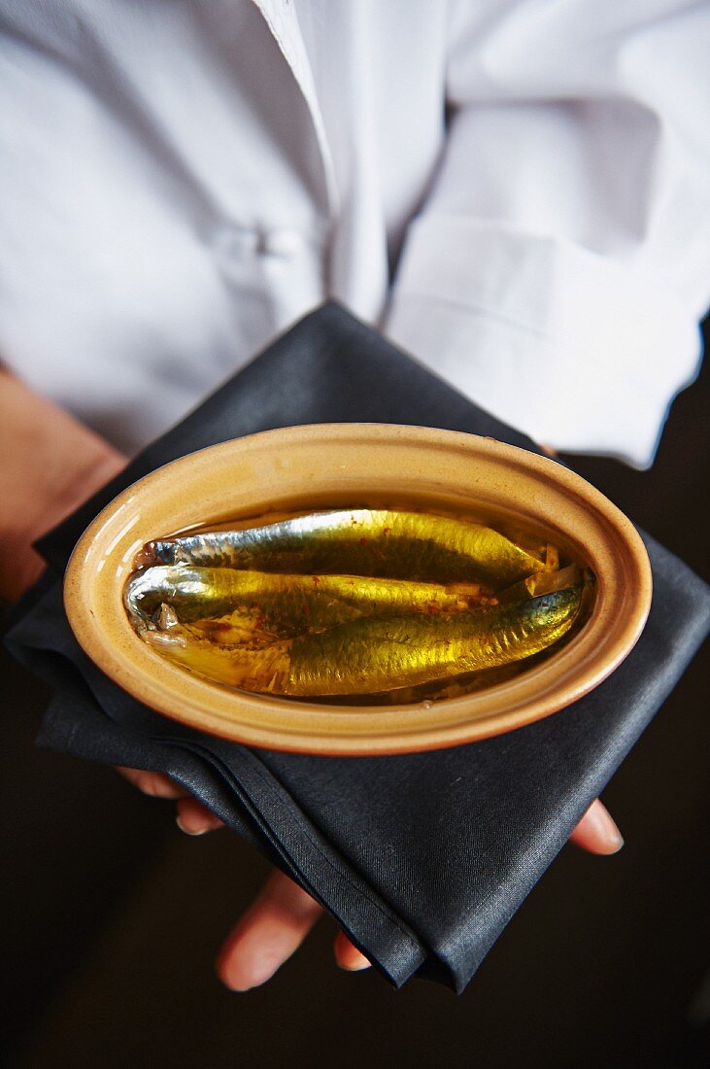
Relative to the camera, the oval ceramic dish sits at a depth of 297 mm.
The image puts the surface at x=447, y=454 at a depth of 290 mm.
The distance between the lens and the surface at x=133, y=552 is 282 mm.
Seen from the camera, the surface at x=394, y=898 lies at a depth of 297 mm.
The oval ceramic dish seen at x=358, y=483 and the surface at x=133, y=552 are 72 mm apart.
